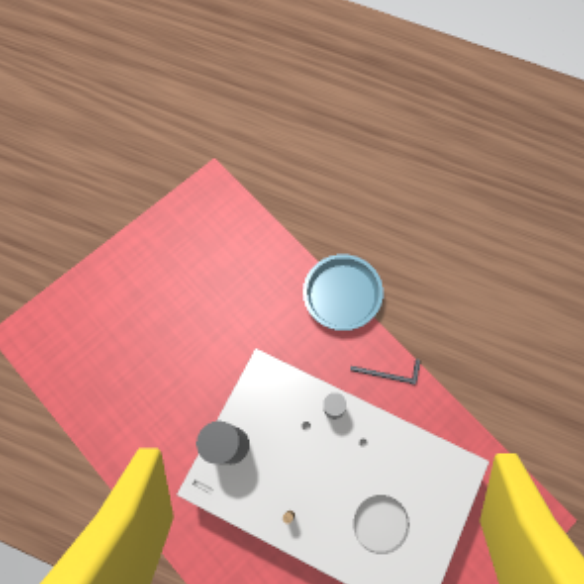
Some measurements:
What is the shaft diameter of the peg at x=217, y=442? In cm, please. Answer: 2.9 centimeters
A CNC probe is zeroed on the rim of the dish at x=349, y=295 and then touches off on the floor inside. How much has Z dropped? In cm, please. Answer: 1.1 centimeters
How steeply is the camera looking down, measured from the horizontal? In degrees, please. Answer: 70°
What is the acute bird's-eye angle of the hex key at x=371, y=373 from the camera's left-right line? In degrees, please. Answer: 14°
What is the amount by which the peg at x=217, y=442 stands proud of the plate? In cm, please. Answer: 5.0 centimeters
